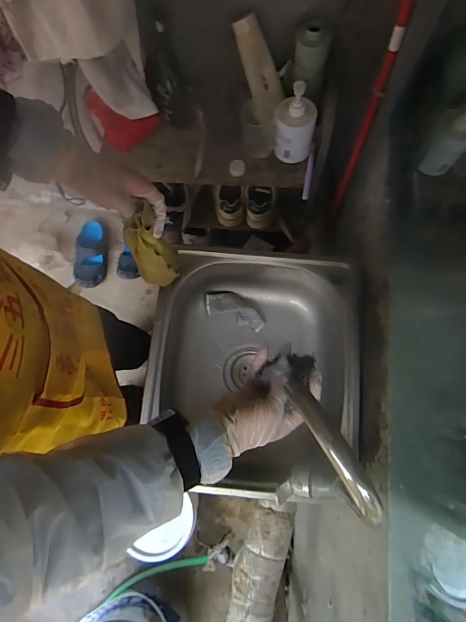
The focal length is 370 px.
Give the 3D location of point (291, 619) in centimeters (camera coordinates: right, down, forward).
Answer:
(16.5, 87.5, 104.9)

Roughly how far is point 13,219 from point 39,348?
1308 mm

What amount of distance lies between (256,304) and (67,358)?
1.358ft

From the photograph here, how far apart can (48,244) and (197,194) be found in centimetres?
70.9

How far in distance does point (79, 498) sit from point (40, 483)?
0.040 meters

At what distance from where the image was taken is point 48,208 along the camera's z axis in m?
1.478

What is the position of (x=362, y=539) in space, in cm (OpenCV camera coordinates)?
(19.3, 34.0, 54.9)

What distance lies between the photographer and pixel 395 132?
787 mm

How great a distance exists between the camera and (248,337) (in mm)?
818

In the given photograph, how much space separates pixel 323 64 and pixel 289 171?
8.03 inches

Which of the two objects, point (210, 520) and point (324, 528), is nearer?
point (324, 528)

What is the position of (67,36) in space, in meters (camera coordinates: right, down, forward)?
(-0.278, -0.461, 0.621)

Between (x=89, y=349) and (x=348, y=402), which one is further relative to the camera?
(x=89, y=349)

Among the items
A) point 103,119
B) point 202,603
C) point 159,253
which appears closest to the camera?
point 159,253

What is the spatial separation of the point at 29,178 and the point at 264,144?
57.1 centimetres

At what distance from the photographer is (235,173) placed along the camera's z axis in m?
0.807

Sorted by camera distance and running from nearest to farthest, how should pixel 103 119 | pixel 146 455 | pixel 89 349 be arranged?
pixel 146 455 → pixel 89 349 → pixel 103 119

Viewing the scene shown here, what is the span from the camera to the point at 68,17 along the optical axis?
1.928ft

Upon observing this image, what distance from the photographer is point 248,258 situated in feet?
2.306

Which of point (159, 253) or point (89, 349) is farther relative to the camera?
point (89, 349)

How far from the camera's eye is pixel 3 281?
0.409 metres

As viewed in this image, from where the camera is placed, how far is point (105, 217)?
1.488m

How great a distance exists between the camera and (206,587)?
3.913ft
